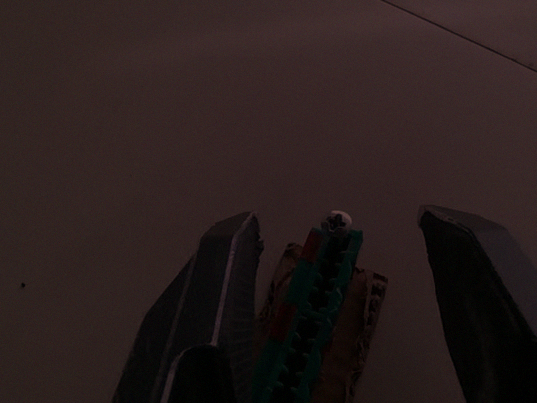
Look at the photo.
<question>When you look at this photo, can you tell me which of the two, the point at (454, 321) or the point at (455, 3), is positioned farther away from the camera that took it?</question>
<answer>point at (455, 3)</answer>
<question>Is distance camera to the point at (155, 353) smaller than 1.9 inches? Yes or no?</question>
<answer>no</answer>
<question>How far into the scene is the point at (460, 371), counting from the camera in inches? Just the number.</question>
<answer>3.0</answer>
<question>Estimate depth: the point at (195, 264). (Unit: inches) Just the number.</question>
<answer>3.0</answer>
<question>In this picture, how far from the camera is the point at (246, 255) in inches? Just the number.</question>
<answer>3.4</answer>
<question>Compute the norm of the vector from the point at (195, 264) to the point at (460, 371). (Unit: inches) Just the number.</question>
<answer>2.0</answer>
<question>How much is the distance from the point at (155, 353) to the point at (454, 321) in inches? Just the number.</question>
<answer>2.1</answer>
